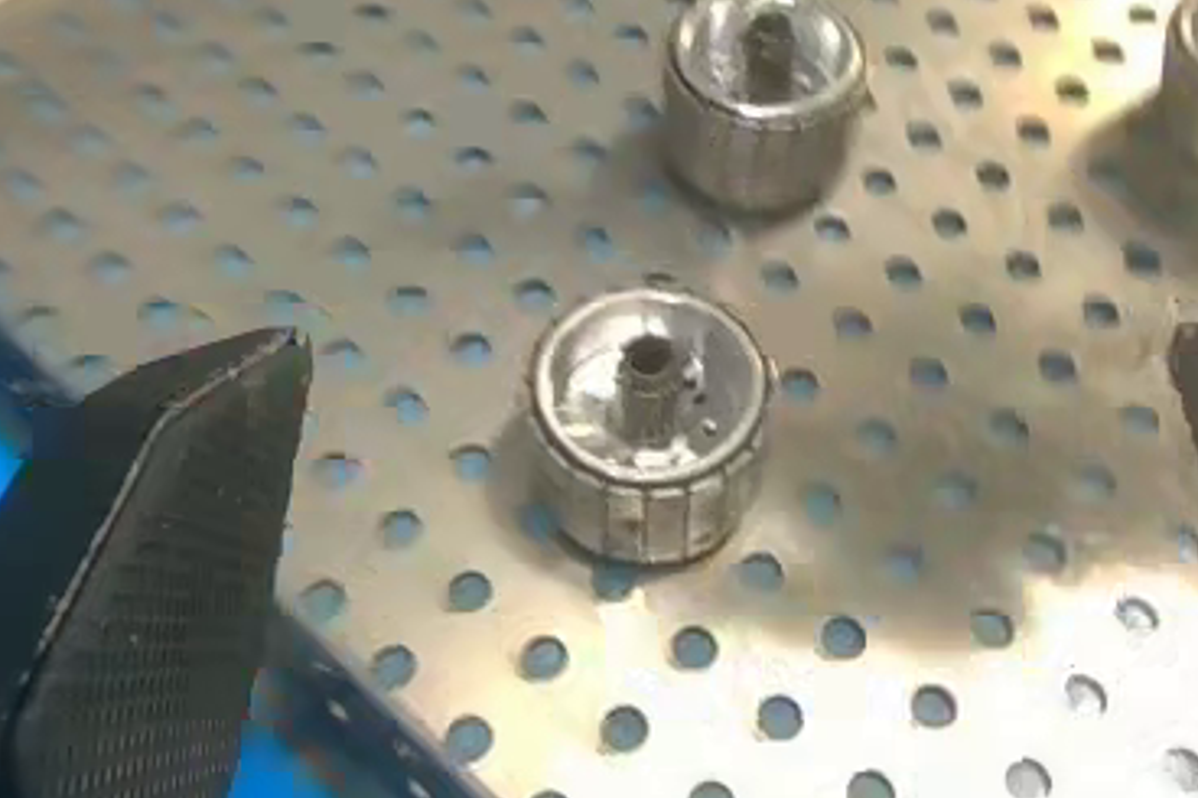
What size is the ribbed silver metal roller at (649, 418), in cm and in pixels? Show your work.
Actual size ~ 3.9 cm
Edge pixels: (649, 291), (649, 561)
Size in pixels = 561 - 291 = 270 px
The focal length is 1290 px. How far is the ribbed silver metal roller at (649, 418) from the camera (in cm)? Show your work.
Depth = focal length * actual size / size in pixels = 1290 * 3.9 / 270 = 18.6 cm
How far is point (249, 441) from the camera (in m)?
0.091
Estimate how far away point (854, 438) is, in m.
0.202
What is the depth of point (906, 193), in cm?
23.3
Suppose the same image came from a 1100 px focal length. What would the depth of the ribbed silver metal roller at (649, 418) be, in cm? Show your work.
Depth = focal length * actual size / size in pixels = 1100 * 3.9 / 270 = 15.9 cm
